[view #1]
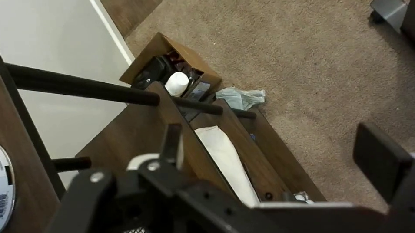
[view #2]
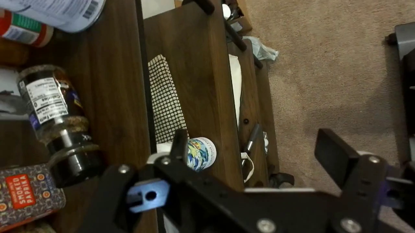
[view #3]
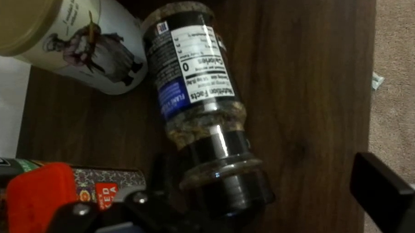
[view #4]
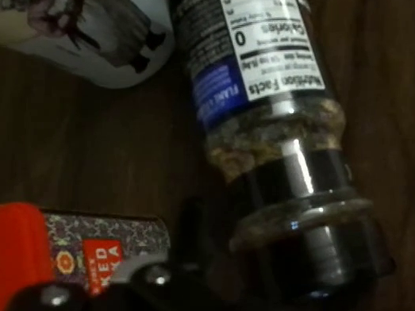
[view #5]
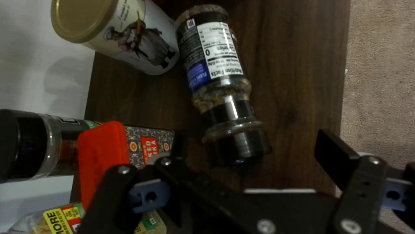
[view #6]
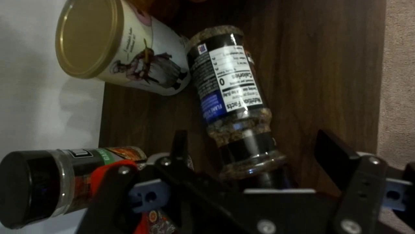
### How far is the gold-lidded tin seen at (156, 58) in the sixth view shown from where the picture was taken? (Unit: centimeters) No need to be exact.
19

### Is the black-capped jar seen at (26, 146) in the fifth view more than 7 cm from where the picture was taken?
yes

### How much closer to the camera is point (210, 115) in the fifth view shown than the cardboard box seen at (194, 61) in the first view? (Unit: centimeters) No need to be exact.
110

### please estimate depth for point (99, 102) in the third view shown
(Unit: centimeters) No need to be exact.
28

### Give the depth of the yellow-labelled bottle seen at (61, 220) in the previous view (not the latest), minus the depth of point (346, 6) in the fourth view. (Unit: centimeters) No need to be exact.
-7

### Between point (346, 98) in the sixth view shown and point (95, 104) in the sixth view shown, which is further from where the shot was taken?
point (95, 104) in the sixth view shown

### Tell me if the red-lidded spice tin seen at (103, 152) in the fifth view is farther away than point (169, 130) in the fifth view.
no

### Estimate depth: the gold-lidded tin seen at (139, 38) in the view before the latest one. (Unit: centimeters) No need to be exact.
20

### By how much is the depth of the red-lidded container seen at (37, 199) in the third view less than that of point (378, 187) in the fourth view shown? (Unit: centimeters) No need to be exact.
3

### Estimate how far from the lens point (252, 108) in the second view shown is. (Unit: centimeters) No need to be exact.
92

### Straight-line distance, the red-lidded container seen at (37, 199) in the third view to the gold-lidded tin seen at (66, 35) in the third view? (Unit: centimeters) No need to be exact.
9

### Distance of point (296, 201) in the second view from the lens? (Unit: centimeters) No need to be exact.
9

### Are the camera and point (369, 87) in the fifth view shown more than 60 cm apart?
yes

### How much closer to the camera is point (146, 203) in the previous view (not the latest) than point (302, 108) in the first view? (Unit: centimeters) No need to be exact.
116

